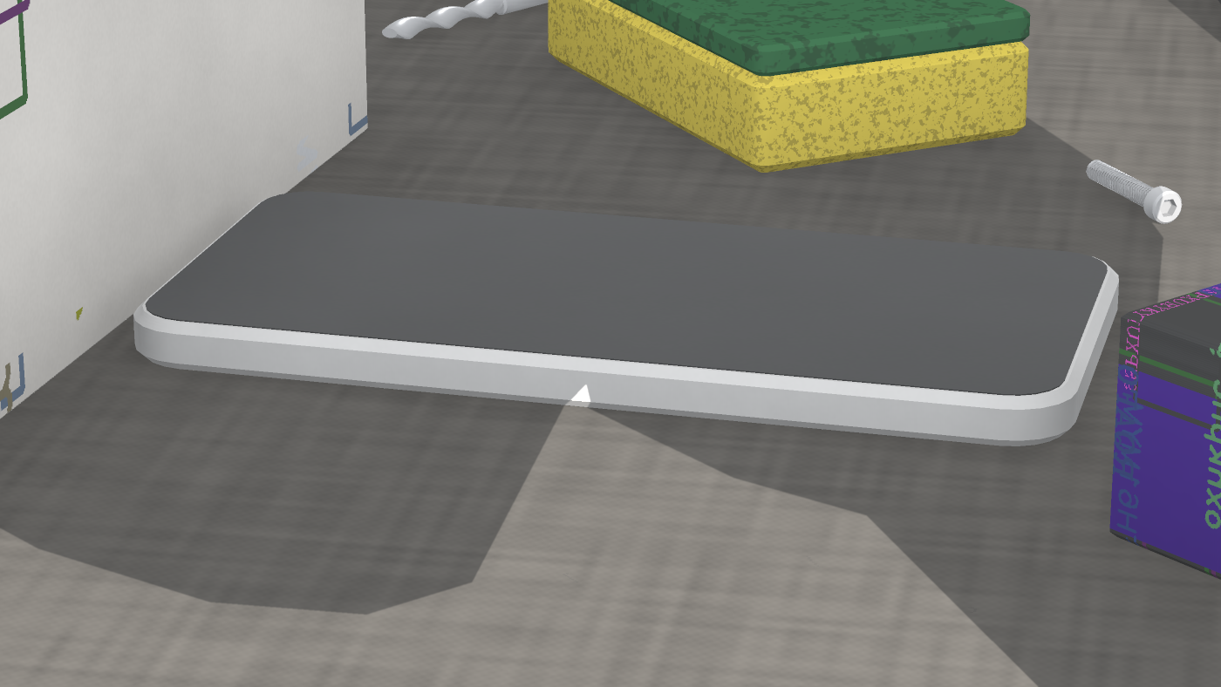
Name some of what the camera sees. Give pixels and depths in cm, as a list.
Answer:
- bolt [1137,192]: 63.2 cm

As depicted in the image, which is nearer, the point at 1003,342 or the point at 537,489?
the point at 537,489

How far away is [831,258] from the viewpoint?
584 mm

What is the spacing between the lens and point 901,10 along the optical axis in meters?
0.672

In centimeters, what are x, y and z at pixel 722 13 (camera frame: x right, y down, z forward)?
(2.2, -6.3, 66.9)

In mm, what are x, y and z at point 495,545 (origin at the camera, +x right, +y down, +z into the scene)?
(-16, 28, 491)

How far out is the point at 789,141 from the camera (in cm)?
65.5

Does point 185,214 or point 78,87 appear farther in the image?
point 185,214

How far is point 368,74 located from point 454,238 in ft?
0.443

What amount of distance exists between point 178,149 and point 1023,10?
175 mm

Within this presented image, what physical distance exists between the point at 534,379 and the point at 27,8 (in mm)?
96

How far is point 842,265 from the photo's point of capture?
58.1cm

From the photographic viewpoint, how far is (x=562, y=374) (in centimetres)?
53.9

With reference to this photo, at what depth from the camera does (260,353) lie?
1.809 ft

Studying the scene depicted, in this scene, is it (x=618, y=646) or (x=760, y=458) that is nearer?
(x=618, y=646)

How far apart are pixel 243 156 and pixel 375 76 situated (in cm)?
10.3

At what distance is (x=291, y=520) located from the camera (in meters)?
0.500

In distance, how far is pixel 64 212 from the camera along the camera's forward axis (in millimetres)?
550
